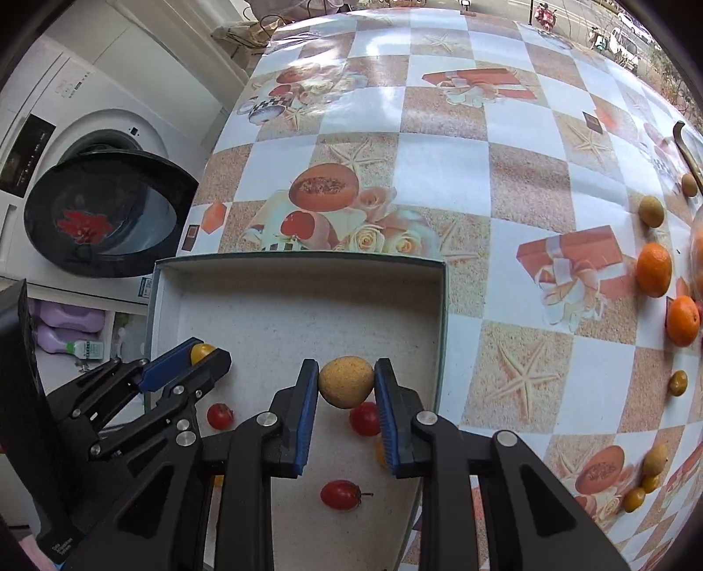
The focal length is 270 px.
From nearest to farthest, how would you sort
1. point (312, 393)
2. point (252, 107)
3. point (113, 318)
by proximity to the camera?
point (312, 393) → point (252, 107) → point (113, 318)

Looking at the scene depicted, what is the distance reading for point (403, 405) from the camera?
0.277ft

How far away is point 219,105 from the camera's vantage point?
91.6cm

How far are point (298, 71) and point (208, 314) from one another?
0.268 metres

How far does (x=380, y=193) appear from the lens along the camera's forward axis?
0.550ft

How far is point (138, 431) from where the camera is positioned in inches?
3.39

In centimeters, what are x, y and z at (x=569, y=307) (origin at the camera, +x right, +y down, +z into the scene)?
(13.9, 0.5, 12.4)

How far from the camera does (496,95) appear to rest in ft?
0.494

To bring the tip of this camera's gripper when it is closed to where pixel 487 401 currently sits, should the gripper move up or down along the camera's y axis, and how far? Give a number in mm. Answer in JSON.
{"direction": "down", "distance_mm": 22}

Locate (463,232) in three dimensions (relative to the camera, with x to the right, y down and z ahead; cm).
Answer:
(7.2, -4.1, 15.0)

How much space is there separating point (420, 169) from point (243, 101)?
0.743 feet

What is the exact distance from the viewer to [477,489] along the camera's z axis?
10.7 cm

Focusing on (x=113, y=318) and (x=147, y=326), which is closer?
(x=147, y=326)

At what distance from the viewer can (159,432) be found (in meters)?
0.093

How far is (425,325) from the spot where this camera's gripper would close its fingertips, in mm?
53

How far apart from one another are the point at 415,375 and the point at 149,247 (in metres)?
0.736

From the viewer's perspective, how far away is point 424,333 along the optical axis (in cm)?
14.8

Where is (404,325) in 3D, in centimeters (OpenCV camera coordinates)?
(3.4, 1.4, 15.1)

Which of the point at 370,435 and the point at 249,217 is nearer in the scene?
the point at 370,435

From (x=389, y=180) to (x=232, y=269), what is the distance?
0.406 feet

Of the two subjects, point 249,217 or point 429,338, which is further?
point 249,217

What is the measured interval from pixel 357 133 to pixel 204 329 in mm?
194

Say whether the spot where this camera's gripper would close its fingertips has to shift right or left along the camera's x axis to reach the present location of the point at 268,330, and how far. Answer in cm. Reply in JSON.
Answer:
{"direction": "left", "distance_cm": 5.2}

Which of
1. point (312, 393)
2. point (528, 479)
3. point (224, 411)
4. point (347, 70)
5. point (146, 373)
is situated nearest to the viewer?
point (528, 479)

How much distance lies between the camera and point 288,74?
0.713ft

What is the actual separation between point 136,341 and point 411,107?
97.9 centimetres

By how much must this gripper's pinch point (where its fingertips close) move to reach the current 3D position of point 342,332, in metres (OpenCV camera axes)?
(-0.003, -0.017, 0.031)
